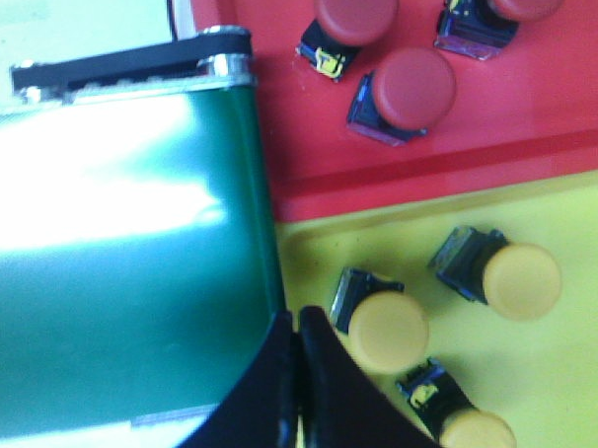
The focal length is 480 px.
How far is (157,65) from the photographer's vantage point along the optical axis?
22.1 cm

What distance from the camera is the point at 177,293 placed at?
0.222 m

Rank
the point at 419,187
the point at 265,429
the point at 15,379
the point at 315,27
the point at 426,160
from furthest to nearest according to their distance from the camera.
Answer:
the point at 426,160 > the point at 419,187 > the point at 315,27 > the point at 15,379 > the point at 265,429

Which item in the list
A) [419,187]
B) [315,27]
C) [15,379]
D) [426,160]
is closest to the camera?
[15,379]

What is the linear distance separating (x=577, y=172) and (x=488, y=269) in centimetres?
9.5

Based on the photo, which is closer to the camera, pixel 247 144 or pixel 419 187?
pixel 247 144

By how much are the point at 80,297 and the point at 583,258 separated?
296 mm

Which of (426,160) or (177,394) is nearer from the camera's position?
(177,394)

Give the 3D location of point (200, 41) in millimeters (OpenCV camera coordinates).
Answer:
(-44, -82, 217)

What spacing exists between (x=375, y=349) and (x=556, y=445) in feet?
0.603

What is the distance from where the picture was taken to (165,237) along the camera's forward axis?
0.220m

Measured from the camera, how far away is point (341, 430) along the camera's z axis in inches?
2.68

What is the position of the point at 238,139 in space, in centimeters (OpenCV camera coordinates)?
(-2.8, -3.8, 22.0)

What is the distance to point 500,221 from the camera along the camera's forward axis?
1.014 ft

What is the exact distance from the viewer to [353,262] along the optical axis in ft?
0.991

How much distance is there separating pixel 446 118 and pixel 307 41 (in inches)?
3.98

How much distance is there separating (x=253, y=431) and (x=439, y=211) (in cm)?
25.5

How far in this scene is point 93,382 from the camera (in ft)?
0.728

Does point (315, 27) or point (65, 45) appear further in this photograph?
point (65, 45)

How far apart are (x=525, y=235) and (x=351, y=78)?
14.8cm

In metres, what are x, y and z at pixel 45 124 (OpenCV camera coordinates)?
(-0.109, -0.043, 0.210)

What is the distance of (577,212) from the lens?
31.3cm

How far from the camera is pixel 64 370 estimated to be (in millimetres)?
220
